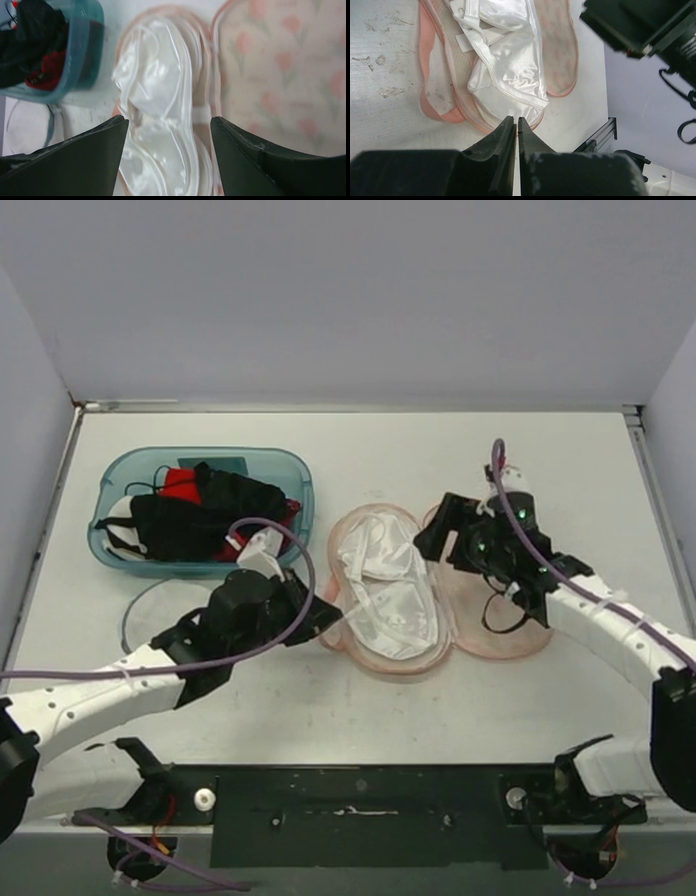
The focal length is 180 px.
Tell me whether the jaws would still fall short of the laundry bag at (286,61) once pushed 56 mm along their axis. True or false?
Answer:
true
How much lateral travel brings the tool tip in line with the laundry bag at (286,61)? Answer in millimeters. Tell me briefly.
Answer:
140 mm right.
